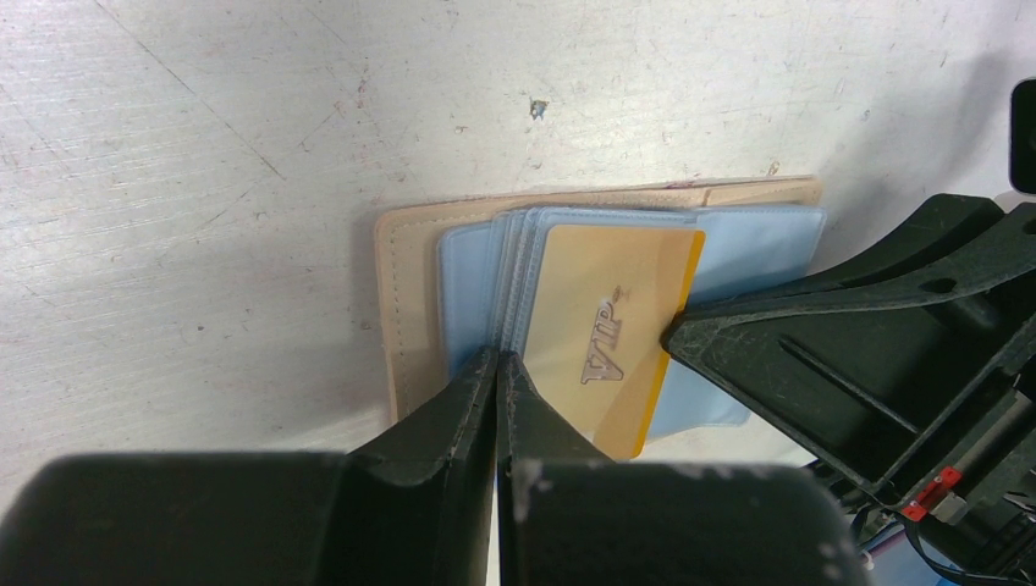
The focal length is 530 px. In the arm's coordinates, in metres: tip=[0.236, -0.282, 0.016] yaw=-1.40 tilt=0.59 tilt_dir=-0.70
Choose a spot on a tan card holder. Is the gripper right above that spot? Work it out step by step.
Tan card holder: pixel (411, 305)
Going straight down, the gripper lands at: (484, 343)
Offset right in the image ≈ -0.021 m
Offset up in the image ≈ 0.019 m
Image right, in the arm's axes = (cos(yaw), sin(yaw)) = (cos(-1.40), sin(-1.40)) = (0.170, -0.985)
Image up, in the arm's axes = (-sin(yaw), cos(yaw)) = (0.985, 0.170)
Move = offset right · image right + offset up · image up = -0.021 · (0.170, -0.985) + 0.019 · (0.985, 0.170) = (0.015, 0.024) m
Target = tip + move = (0.236, -0.282) + (0.015, 0.024) = (0.251, -0.258) m
Length of the move = √(0.015² + 0.024²) = 0.028 m
Lined up (within 0.02 m)? 0.028 ≥ 0.02, so no
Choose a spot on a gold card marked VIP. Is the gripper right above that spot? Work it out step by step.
Gold card marked VIP: pixel (611, 330)
Going straight down, the gripper lands at: (484, 343)
Offset right in the image ≈ 0.038 m
Offset up in the image ≈ -0.002 m
Image right, in the arm's axes = (cos(yaw), sin(yaw)) = (cos(-1.40), sin(-1.40)) = (0.170, -0.985)
Image up, in the arm's axes = (-sin(yaw), cos(yaw)) = (0.985, 0.170)
Move = offset right · image right + offset up · image up = 0.038 · (0.170, -0.985) + (-0.002) · (0.985, 0.170) = (0.004, -0.038) m
Target = tip + move = (0.236, -0.282) + (0.004, -0.038) = (0.240, -0.320) m
Length of the move = √(0.004² + (-0.038)²) = 0.038 m
Lined up (within 0.02 m)? 0.038 ≥ 0.02, so no
